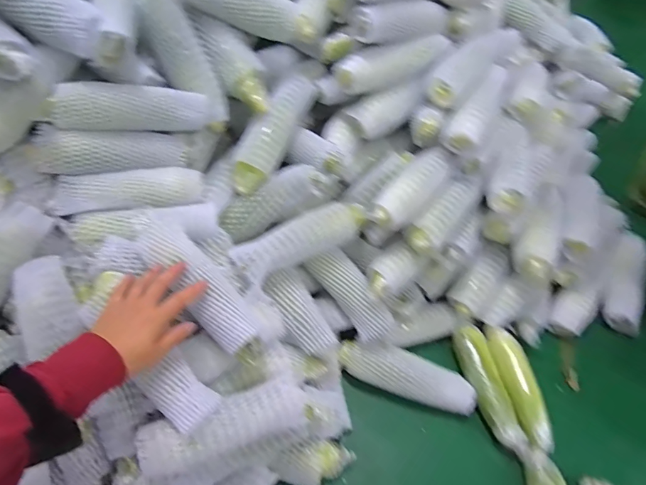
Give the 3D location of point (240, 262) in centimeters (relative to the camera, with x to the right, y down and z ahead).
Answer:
(-12.7, 3.1, 60.4)

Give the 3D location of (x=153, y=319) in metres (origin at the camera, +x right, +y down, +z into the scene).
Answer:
(-0.200, 0.090, 0.458)

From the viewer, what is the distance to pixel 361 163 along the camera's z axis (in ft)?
2.433

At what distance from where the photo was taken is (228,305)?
52.4 centimetres

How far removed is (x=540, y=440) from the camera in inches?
24.96

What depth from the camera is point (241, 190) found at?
661 mm

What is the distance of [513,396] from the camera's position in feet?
2.207

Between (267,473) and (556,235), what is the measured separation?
620 millimetres

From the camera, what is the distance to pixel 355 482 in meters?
0.640

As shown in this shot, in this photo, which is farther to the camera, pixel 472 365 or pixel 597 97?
pixel 597 97

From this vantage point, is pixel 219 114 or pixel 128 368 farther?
pixel 219 114

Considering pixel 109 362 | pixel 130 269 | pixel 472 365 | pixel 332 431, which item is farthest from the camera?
pixel 472 365

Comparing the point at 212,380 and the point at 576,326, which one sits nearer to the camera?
the point at 212,380

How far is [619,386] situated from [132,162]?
35.40 inches

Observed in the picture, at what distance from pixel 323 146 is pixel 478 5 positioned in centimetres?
40.7

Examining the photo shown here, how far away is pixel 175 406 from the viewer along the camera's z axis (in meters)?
0.475

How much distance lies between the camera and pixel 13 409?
0.340 m

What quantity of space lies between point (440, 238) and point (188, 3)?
0.542 metres

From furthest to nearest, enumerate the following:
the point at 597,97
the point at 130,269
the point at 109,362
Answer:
the point at 597,97
the point at 130,269
the point at 109,362

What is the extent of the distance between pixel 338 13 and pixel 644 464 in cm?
87.7

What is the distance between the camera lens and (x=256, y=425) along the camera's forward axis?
0.502m

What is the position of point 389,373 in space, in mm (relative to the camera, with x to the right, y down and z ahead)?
(110, 223, 693)

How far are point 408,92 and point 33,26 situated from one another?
56.1cm
